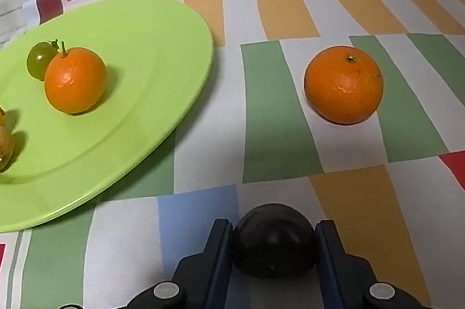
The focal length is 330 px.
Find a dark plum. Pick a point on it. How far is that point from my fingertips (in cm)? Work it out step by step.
Where the fingertips would meet: at (272, 231), depth ≈ 13.1 cm
Dark plum: at (272, 246), depth ≈ 10.3 cm
Forward = object depth − fingertip depth = 10.3 − 13.1 = -2.8 cm
Right of the fingertips ≈ 0.0 cm
Down from the fingertips ≈ -0.3 cm
Straight-line distance = √(forward² + right² + down²) = √((-2.8)² + 0.0² + (-0.3)²) = 2.8 cm
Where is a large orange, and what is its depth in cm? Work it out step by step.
Pixel: (343, 84)
Edge pixels: (303, 85), (383, 85)
Apparent size = 383 − 303 = 80 px
Actual size ≈ 4.0 cm
Depth = focal length × actual size / apparent size = 330 × 4.0 / 80 = 16.5 cm
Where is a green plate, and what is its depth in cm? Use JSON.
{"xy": [148, 82], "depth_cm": 18.6}
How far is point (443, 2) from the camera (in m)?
0.275
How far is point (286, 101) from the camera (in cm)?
18.2
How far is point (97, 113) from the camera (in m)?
0.174
